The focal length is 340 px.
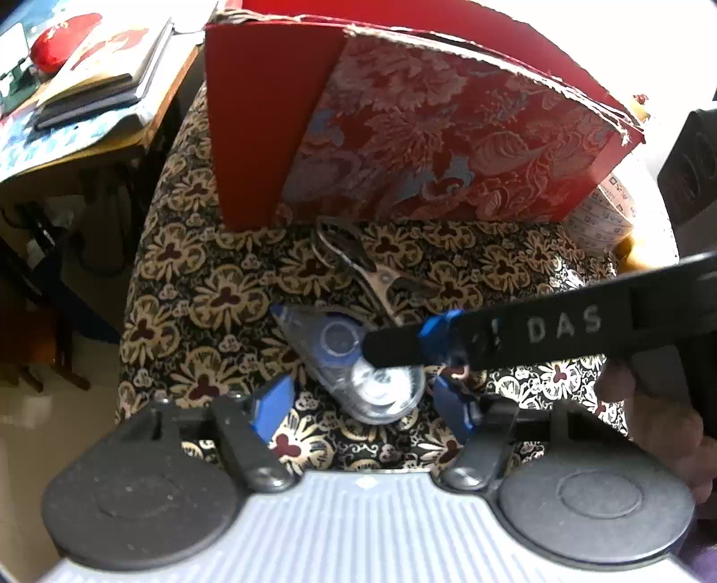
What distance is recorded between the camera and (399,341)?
0.13m

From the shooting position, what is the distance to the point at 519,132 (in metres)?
0.15

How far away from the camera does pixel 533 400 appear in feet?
0.61

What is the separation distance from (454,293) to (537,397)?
8.8 cm

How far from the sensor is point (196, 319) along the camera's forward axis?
0.508 feet

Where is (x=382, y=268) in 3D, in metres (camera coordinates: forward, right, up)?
(0.186, 0.007, 0.016)

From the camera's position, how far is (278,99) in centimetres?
11.2

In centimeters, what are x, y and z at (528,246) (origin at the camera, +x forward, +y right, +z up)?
(24.0, 12.4, 4.0)

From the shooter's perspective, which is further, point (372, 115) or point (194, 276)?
point (194, 276)

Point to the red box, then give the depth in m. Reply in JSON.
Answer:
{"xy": [426, 148], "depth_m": 0.156}

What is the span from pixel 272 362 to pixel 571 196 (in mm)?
251

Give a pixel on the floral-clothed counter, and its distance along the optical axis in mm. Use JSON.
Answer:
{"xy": [202, 287], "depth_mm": 164}

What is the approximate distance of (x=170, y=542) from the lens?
0.116 ft

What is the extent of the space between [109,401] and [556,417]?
3.098 feet

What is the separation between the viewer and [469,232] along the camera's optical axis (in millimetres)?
231

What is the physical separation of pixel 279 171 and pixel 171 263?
3.24 inches

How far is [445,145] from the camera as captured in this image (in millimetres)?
156

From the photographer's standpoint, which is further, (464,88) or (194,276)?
(194,276)

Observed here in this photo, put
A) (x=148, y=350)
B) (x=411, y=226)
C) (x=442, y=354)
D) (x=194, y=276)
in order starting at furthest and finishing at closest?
(x=411, y=226) > (x=194, y=276) > (x=148, y=350) > (x=442, y=354)
